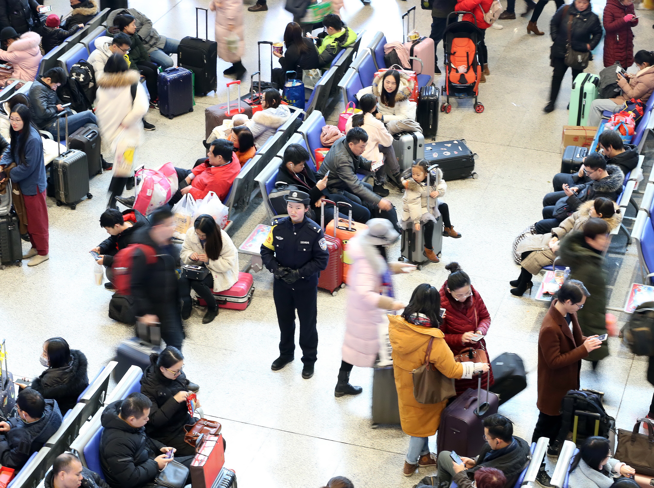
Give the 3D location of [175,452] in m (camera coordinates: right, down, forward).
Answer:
(-1.10, 1.51, 11.99)

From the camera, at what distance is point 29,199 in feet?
56.3

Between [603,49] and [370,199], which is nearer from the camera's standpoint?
[370,199]

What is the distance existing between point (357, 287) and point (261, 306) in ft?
14.3

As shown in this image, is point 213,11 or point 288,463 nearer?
point 288,463

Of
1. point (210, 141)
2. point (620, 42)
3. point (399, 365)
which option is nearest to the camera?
point (399, 365)

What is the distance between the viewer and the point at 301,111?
68.6ft

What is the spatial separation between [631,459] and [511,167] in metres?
10.1

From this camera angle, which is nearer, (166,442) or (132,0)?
(166,442)

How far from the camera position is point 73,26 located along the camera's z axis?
985 inches

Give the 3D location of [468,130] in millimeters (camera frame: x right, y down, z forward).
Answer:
(1963, -1570, 23078)

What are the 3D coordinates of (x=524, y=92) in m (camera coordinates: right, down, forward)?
(2.98, -2.28, 25.03)

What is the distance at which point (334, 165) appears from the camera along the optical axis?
1741cm

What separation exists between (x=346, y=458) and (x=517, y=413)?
5.33ft

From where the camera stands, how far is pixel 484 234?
18.7 m

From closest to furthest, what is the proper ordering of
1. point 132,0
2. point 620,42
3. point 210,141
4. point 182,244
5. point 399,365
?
point 399,365
point 182,244
point 210,141
point 620,42
point 132,0

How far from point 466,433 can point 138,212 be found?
5.47 m

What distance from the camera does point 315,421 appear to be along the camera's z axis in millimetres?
13867

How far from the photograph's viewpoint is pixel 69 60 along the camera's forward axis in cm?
2214

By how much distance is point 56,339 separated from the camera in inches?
474

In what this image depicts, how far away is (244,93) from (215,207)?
26.5 ft

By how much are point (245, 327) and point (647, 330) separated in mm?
5504

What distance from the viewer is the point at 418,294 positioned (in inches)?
448
